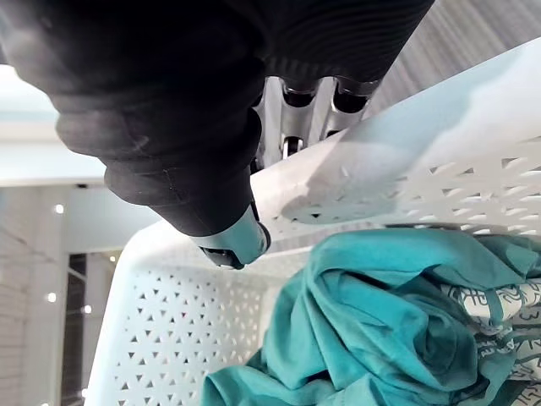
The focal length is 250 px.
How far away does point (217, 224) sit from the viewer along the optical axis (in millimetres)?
77

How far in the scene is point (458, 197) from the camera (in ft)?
0.331

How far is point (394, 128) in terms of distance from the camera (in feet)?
0.265

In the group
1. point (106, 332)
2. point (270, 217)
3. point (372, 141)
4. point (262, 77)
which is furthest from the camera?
point (106, 332)

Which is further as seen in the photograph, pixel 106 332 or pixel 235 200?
pixel 106 332

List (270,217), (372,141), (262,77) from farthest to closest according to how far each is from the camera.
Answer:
(270,217) → (372,141) → (262,77)

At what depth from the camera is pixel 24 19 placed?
0.115 feet

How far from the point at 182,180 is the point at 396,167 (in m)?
0.067

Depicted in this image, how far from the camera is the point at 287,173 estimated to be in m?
0.113

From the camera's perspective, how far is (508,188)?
0.295ft

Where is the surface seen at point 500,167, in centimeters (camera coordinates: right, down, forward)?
(7.2, -1.4, 7.8)

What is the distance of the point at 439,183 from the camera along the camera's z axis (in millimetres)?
88

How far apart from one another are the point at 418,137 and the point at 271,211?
64 millimetres

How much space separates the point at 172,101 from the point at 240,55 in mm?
18

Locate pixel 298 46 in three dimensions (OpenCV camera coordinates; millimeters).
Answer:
(9, -44, 68)

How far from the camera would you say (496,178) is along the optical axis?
0.274ft

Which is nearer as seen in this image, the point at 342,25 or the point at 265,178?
the point at 342,25

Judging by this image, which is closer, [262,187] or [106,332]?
[262,187]

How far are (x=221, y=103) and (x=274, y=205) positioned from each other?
6.6 cm

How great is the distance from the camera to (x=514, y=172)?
0.260 feet

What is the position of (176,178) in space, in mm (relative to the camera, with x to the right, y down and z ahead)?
(-23, -8, 65)
